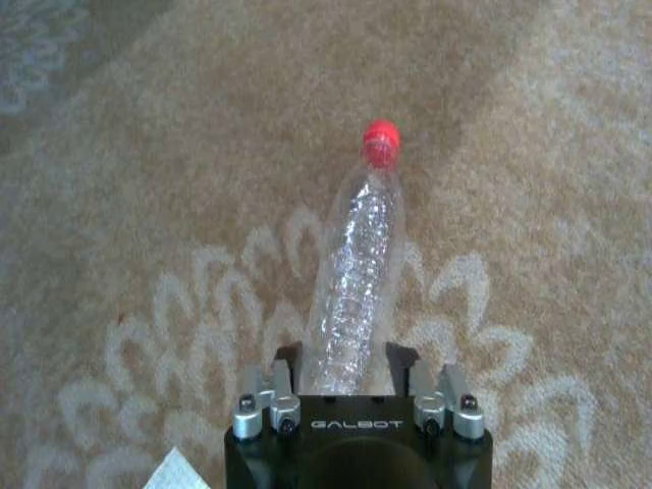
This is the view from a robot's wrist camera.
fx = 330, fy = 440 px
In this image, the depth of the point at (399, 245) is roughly 9.5 inches.
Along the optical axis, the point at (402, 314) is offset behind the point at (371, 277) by 2.1 inches.
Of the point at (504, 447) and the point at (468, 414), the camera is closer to the point at (468, 414).
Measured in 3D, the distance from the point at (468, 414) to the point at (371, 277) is 4.0 inches.
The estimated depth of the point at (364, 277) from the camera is 8.6 inches.
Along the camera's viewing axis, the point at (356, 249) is 8.8 inches out.
